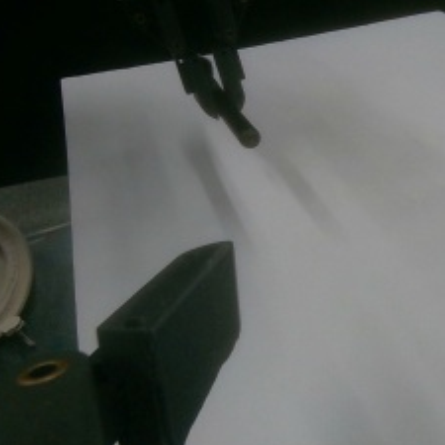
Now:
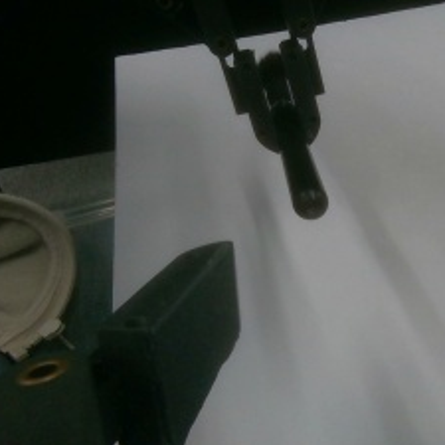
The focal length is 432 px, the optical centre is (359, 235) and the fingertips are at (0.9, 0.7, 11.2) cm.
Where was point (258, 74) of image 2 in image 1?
[201, 66]
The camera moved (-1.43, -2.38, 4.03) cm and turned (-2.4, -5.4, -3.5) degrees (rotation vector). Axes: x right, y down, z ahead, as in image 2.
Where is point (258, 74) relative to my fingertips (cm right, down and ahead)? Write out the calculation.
Match in image 1: (201, 66)
Lens distortion: too large to triangulate
Depth by eye ≈ 17.0 cm
Right of the camera = (x − centre x) × depth / focal length = (258 − 359) × 17.0 / 432 = -4.0 cm
Down from the camera = (y − centre y) × depth / focal length = (74 − 235) × 17.0 / 432 = -6.3 cm
Offset = (right, down, depth) − fingertips = (-4.0, -6.3, 17.0) − (0.9, 0.7, 11.2) = (-4.9, -7.0, 5.8) cm
Would closing now pinch that exact spot? no
